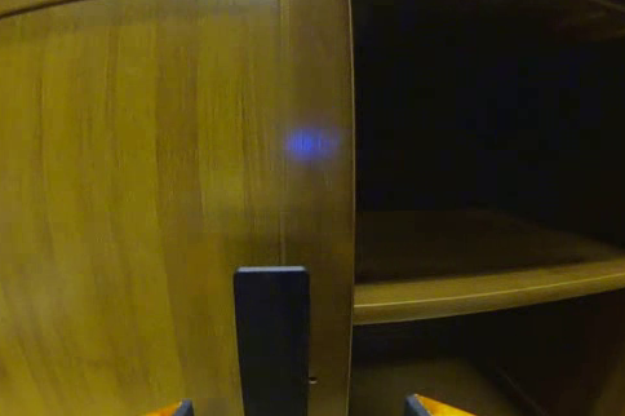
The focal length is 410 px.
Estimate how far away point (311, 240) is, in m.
0.200
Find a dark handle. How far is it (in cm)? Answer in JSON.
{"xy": [267, 288], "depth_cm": 17.5}
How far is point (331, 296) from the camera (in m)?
0.210
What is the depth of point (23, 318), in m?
0.186
